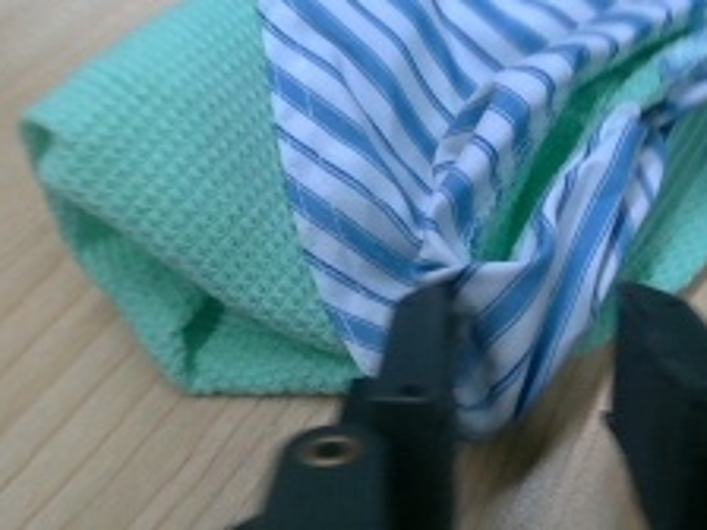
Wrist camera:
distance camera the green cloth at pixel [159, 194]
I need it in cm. 12.2 cm.
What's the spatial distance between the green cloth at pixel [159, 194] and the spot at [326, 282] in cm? 3.5 cm.
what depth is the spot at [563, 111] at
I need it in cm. 11.8 cm.
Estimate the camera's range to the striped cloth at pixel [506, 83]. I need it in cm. 11.6 cm.
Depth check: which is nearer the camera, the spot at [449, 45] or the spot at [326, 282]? The spot at [326, 282].
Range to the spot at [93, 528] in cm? 12.8 cm.
